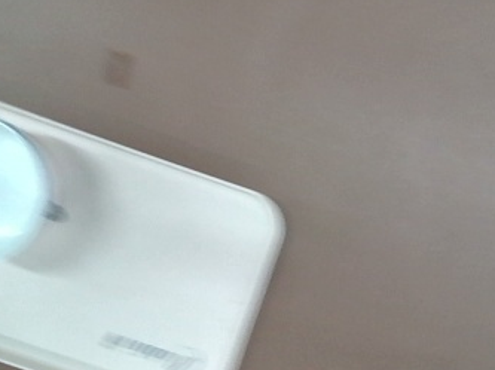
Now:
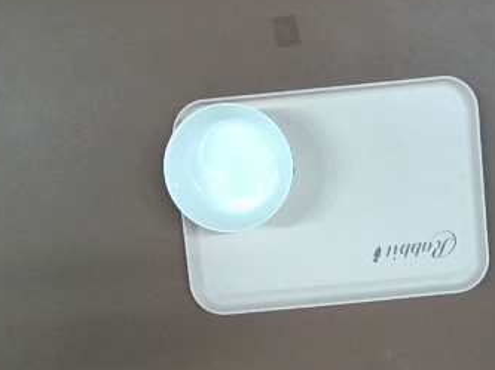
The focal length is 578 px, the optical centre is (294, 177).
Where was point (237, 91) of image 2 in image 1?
[37, 106]
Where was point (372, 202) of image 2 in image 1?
[129, 286]
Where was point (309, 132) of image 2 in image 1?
[95, 185]
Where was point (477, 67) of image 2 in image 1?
[300, 197]
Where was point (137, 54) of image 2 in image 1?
out of view
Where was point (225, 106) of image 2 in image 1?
[1, 119]
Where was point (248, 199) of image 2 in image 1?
out of view
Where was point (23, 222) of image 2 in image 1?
out of view
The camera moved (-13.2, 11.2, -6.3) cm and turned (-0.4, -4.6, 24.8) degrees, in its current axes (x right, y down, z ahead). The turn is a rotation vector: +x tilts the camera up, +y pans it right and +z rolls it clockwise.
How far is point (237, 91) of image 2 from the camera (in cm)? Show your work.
Match in image 1: (37, 106)
Lens distortion: small
Without the rotation = (37, 106) rotated by (0.4, 4.6, -24.8) degrees = (83, 205)
Disparity in x = 83 - 237 = -154 px
Pixels from centre = 83 - 294 = -211 px
Depth = (focal length × move right - pixels from centre × move ahead) / disparity = (578 × (-13.2) - (-211) × (-6.3)) / (-154) = (-7629.6 - 1329.3) / (-154) = -8958.9 / (-154) = 58.2 cm
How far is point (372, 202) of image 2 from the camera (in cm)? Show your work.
Match in image 1: (129, 286)
Lens distortion: small
Without the rotation = (129, 286) rotated by (0.4, 4.6, -24.8) degrees = (236, 329)
Disparity in x = 236 - 372 = -136 px
Pixels from centre = 236 - 294 = -58 px
Depth = (focal length × move right - pixels from centre × move ahead) / disparity = (578 × (-13.2) - (-58) × (-6.3)) / (-136) = (-7629.6 - 365.4) / (-136) = -7995 / (-136) = 58.8 cm
